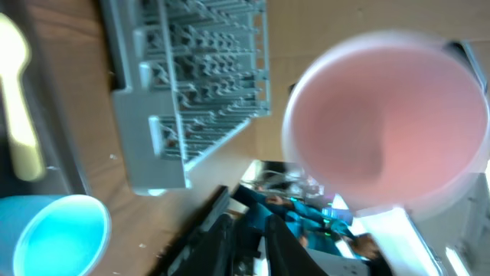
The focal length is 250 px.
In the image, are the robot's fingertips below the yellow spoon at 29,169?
Yes.
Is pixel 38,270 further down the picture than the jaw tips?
Yes.
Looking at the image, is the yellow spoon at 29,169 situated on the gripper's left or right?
Left.
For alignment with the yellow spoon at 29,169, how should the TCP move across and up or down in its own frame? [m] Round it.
Left: 0.22m and down: 0.06m.
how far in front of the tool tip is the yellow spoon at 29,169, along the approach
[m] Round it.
~0.14m.
